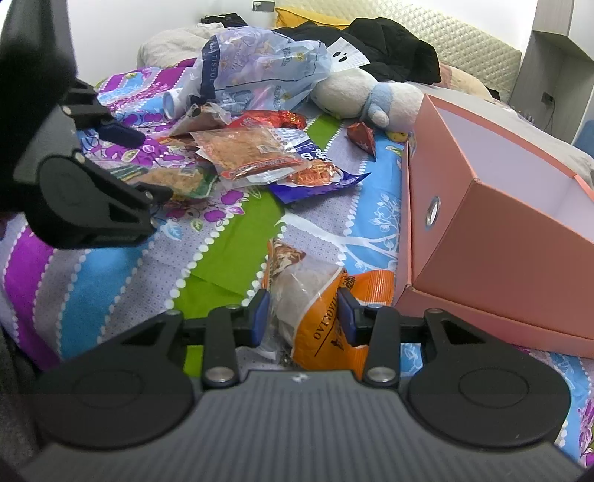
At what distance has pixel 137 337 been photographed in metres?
0.07

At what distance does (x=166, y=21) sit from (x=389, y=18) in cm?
142.1

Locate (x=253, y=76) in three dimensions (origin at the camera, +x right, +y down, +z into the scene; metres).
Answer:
(-0.087, -0.275, 0.437)

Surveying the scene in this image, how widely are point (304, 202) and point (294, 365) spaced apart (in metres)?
0.18

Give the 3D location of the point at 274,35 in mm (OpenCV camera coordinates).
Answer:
(-49, -363, 421)

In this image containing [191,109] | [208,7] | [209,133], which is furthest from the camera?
[208,7]

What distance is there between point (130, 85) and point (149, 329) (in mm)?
742

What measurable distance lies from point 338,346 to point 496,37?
226.8 centimetres

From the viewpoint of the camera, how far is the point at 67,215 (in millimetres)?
90

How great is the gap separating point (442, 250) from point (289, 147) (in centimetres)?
23.1

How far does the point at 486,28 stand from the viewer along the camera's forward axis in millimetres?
1208

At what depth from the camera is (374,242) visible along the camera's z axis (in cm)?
25.6

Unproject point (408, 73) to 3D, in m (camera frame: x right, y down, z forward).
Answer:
(0.369, -0.534, 0.784)

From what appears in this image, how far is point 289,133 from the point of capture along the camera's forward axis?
359 mm

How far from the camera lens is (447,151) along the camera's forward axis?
18.0 centimetres

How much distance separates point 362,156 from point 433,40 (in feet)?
5.64

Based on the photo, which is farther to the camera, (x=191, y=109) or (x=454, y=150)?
(x=191, y=109)

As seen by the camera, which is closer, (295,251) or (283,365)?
(283,365)

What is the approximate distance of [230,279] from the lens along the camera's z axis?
192mm

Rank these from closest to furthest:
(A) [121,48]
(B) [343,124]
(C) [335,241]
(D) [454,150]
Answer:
(D) [454,150], (C) [335,241], (B) [343,124], (A) [121,48]

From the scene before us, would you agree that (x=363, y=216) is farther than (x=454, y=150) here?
Yes

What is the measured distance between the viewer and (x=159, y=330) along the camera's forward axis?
7.7 cm

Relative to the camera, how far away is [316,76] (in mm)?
432
